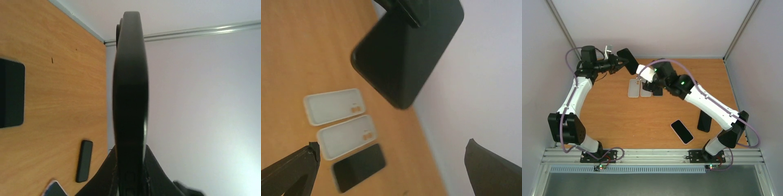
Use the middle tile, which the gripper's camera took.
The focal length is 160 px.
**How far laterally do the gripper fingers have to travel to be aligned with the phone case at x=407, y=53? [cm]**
right: 1.4 cm

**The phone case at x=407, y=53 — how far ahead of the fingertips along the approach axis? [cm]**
7.3 cm

